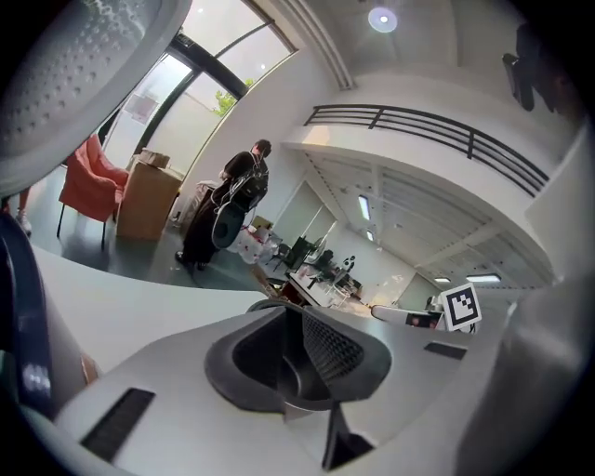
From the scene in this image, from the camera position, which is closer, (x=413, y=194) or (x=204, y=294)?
(x=204, y=294)

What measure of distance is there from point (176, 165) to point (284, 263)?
12.233 feet

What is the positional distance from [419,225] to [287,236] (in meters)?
3.60

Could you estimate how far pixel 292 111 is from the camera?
237.4 cm

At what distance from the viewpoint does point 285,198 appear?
357.6cm

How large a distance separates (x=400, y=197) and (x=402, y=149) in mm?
1267

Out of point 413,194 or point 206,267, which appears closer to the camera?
point 206,267

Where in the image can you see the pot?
(288, 372)

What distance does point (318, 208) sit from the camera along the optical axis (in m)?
4.78

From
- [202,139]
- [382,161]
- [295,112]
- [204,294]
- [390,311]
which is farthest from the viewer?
[295,112]

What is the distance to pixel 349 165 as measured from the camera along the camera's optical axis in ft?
8.21

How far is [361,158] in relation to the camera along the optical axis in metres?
1.73

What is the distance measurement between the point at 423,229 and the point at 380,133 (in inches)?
93.54

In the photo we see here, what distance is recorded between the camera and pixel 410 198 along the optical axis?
2.08 m

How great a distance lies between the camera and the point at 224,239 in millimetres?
1312

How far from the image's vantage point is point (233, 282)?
5.687ft

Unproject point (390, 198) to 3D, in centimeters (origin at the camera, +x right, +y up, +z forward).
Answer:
(204.3, 83.8, 255.7)

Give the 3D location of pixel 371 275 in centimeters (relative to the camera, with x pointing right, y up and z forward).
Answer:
(294.4, -141.1, 477.9)
